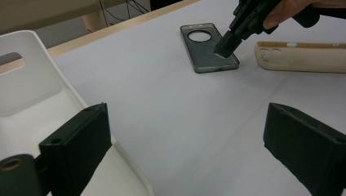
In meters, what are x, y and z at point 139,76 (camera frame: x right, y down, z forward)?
(-0.057, -0.037, 0.301)

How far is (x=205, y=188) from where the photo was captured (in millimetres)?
170

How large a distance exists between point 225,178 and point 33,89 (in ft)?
0.938

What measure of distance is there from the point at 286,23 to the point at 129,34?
0.375 m

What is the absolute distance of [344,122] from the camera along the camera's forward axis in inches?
8.68

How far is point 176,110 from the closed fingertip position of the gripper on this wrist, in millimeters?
131

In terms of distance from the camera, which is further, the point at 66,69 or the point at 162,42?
the point at 162,42

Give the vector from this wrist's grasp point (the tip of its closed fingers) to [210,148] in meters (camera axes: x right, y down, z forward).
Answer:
(0.033, 0.050, 0.086)

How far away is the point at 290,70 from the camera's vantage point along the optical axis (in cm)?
29.9

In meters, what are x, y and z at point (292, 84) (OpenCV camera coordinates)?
(0.187, -0.021, 0.275)

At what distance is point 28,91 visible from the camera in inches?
10.08

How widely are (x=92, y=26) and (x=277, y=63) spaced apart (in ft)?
6.616

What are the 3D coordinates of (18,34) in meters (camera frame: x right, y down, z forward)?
(-0.194, -0.079, 0.220)

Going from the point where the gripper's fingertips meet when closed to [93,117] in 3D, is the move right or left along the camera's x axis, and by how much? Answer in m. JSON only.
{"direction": "left", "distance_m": 0.045}

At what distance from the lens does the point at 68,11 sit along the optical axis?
1.431 metres

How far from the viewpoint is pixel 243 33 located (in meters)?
0.254

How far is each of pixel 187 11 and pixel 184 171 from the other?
0.457 m

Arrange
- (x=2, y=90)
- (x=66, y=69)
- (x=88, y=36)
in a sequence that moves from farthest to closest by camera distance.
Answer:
1. (x=88, y=36)
2. (x=66, y=69)
3. (x=2, y=90)

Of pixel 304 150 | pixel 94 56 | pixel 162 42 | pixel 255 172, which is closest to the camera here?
pixel 304 150

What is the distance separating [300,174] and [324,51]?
0.357m

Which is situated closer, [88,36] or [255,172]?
[255,172]

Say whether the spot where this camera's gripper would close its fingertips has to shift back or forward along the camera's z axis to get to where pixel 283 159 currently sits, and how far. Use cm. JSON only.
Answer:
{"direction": "back", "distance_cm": 2.9}

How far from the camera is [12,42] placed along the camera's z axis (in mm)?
220

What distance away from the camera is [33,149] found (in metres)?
0.207

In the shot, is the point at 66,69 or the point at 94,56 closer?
the point at 66,69

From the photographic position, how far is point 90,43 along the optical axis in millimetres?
392

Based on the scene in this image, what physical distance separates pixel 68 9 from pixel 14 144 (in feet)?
5.169
